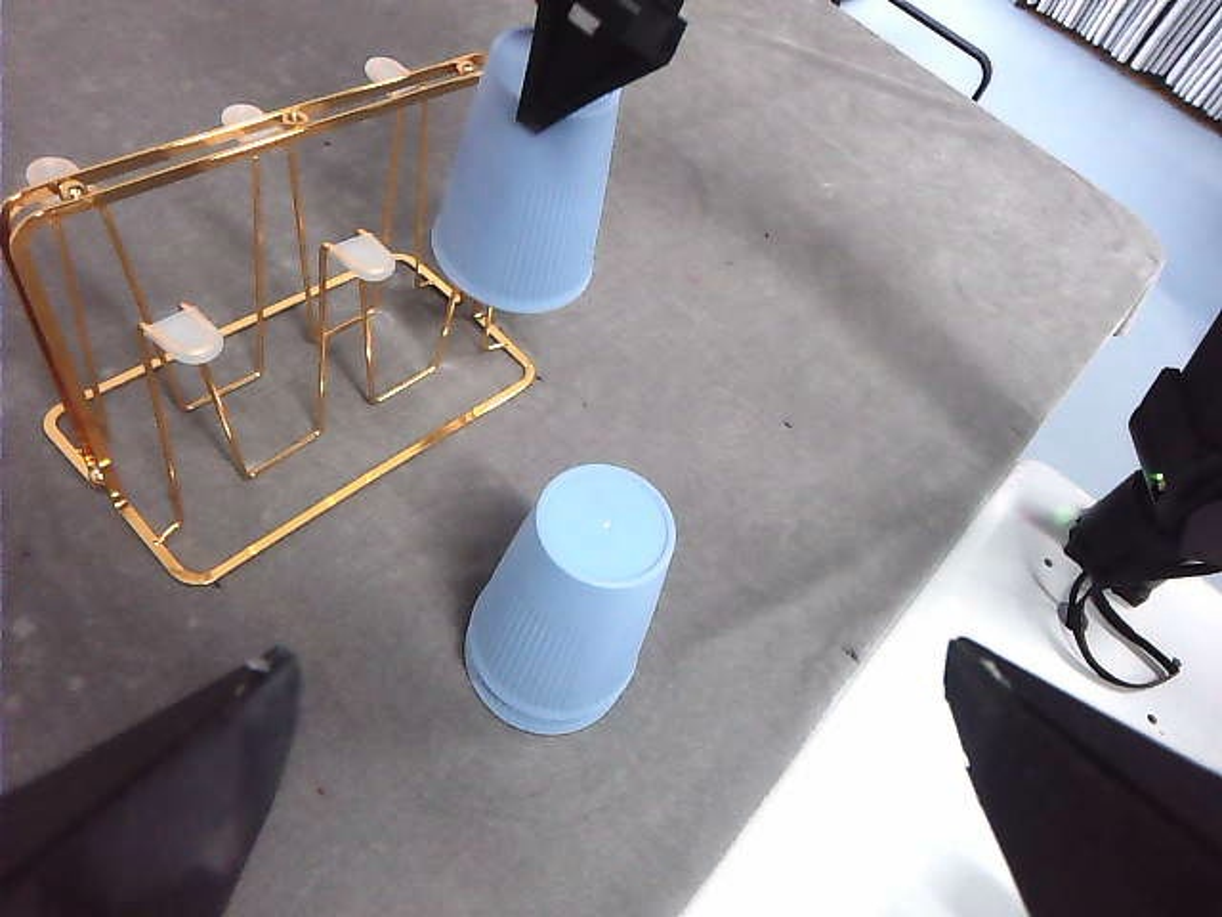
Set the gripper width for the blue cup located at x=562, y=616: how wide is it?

0.068 m

